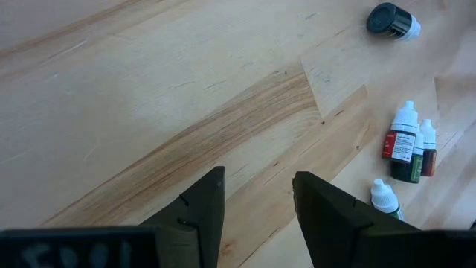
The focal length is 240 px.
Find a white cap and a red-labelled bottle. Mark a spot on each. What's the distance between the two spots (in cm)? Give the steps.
White cap: at (384, 197), depth ≈ 17.8 cm
Red-labelled bottle: at (399, 144), depth ≈ 18.0 cm
Difference in the image plane ≈ 4.2 cm
Depth difference = 18.0 - 17.8 = 0.2 cm
Total distance = sqrt(difference in the image plane^2 + depth difference^2) = sqrt(4.2^2 + 0.2^2) = 4.2 cm
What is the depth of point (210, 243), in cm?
7.3
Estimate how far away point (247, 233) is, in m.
0.138
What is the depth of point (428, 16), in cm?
20.1
